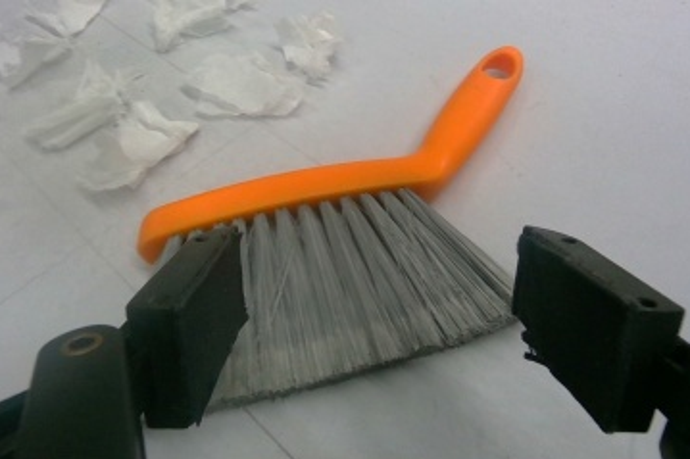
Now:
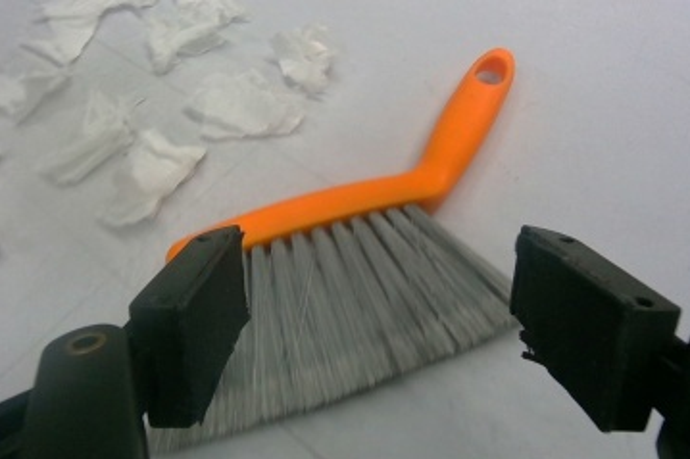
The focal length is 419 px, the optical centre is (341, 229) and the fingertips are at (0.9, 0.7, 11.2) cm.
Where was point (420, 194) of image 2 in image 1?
[417, 178]
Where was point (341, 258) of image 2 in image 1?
[326, 237]
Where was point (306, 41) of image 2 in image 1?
[312, 28]
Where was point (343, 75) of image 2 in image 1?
[346, 64]
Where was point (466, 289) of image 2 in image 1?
[458, 277]
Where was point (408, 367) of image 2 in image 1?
[390, 356]
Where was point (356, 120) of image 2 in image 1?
[356, 107]
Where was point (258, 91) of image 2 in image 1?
[258, 72]
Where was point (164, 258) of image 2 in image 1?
[140, 228]
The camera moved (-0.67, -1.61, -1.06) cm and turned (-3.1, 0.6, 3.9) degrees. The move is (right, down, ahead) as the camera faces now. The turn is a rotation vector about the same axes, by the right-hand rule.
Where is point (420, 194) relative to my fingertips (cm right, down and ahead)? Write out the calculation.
Same point in image 1: (417, 178)
Lens distortion: small
Without the rotation = (417, 178) rotated by (3.1, -0.6, -3.9) degrees = (409, 150)
Parallax in y = 150 - 194 = -44 px
Pixels from centre = 150 - 229 = -79 px
Depth = (focal length * move down - pixels from centre * move ahead) / parallax = (419 * (-1.61) - (-79) * (-1.06)) / (-44) = (-674.59 - 83.74) / (-44) = -758.33 / (-44) = 17.2 cm
Right of the camera = (x - centre x) * depth / focal length = (420 - 341) * 17.2 / 419 = 3.2 cm
Down from the camera = (y - centre y) * depth / focal length = (194 - 229) * 17.2 / 419 = -1.4 cm
Offset = (right, down, depth) - fingertips = (3.2, -1.4, 17.2) - (0.9, 0.7, 11.2) = (2.3, -2.1, 6.0) cm
Between the fingers? no
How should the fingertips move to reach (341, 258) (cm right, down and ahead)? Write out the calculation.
Same point in image 1: (326, 237)
Lens distortion: small
Without the rotation = (326, 237) rotated by (3.1, -0.6, -3.9) degrees = (321, 215)
Parallax in y = 215 - 258 = -43 px
Pixels from centre = 215 - 229 = -14 px
Depth = (focal length * move down - pixels from centre * move ahead) / parallax = (419 * (-1.61) - (-14) * (-1.06)) / (-43) = (-674.59 - 14.84) / (-43) = -689.43 / (-43) = 16.0 cm
Right of the camera = (x - centre x) * depth / focal length = (341 - 341) * 16.0 / 419 = 0.0 cm
Down from the camera = (y - centre y) * depth / focal length = (258 - 229) * 16.0 / 419 = 1.1 cm
Offset = (right, down, depth) - fingertips = (0.0, 1.1, 16.0) - (0.9, 0.7, 11.2) = (-0.9, 0.4, 4.8) cm
Between the fingers? no
